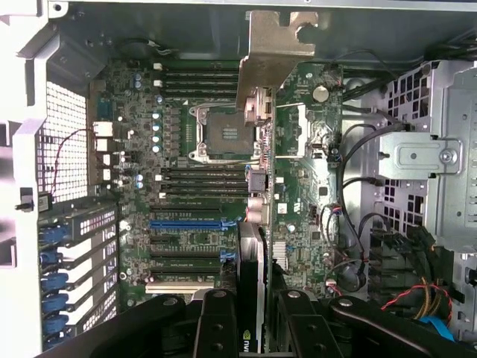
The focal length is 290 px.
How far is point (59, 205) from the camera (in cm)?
27.9
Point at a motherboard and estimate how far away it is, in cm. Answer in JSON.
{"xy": [196, 171], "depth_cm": 37.2}
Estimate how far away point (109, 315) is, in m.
0.350
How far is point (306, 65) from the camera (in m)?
0.367
